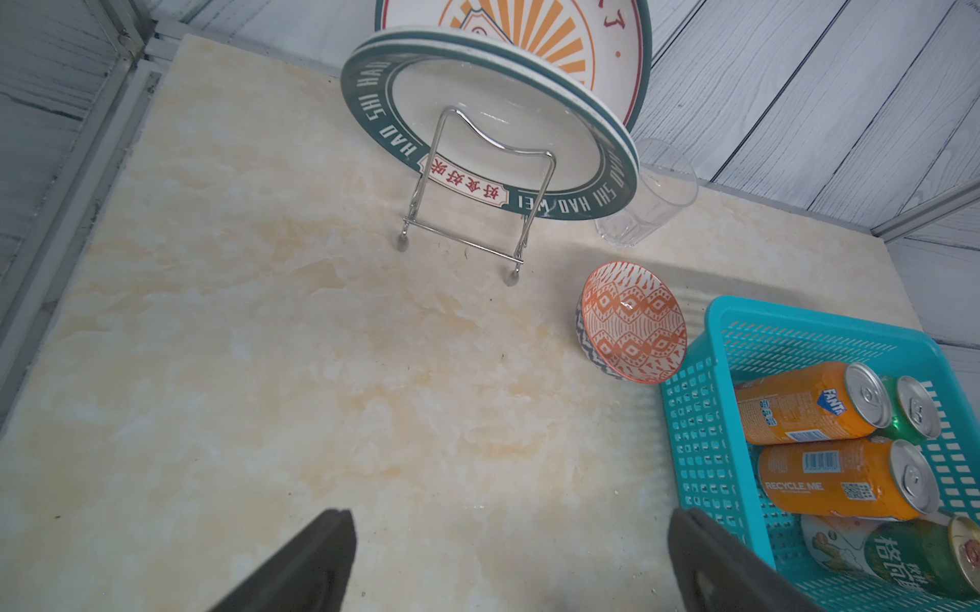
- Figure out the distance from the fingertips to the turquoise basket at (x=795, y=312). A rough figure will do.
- 36 cm.
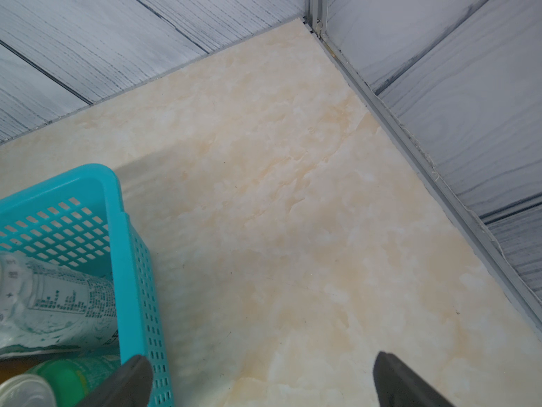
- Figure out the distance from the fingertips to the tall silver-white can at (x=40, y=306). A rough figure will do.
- 15 cm.
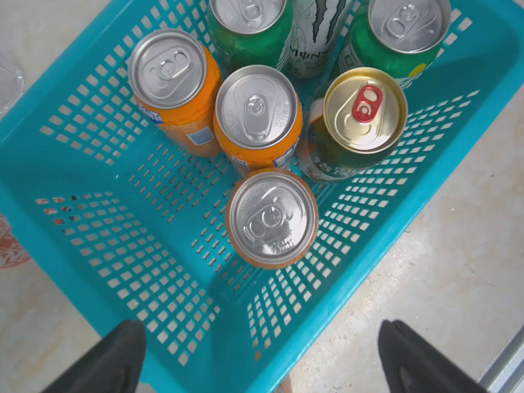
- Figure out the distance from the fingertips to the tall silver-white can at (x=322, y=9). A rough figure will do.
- 20 cm.
